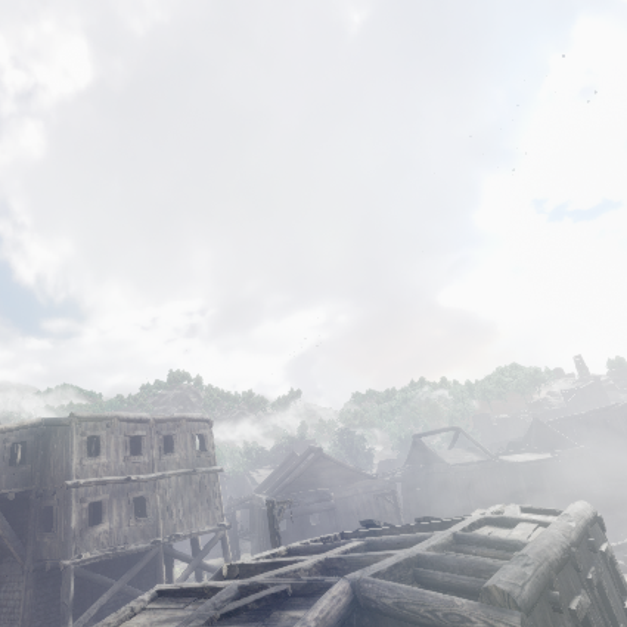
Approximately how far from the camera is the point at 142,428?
24.1 meters

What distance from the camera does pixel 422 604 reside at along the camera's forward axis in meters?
7.28

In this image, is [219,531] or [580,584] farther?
[219,531]

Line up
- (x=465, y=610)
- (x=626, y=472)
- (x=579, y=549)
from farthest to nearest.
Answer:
(x=626, y=472)
(x=579, y=549)
(x=465, y=610)

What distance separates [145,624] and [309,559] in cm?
358

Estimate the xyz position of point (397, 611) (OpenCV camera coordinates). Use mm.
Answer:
(1139, 4239, 7431)

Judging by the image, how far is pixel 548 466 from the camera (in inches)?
1756

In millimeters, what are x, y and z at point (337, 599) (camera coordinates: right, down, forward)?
(276, 4119, 7416)

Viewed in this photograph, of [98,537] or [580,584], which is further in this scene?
[98,537]

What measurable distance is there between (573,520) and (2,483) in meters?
20.7

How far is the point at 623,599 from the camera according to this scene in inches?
501

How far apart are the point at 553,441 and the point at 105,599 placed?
45.5 metres

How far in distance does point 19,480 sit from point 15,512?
74.7 inches

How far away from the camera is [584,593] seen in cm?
976

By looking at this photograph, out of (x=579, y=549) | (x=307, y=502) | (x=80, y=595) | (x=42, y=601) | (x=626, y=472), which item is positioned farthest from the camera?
(x=626, y=472)

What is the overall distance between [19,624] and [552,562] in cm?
2022

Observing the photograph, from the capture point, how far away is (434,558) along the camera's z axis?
947 centimetres

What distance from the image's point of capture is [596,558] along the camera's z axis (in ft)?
39.1

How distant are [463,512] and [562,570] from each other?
36677mm

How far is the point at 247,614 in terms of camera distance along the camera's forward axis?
8015 millimetres

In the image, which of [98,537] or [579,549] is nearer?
[579,549]

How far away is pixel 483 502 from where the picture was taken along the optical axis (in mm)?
44135

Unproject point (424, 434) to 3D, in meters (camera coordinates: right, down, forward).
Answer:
(10.57, 11.76, 49.56)
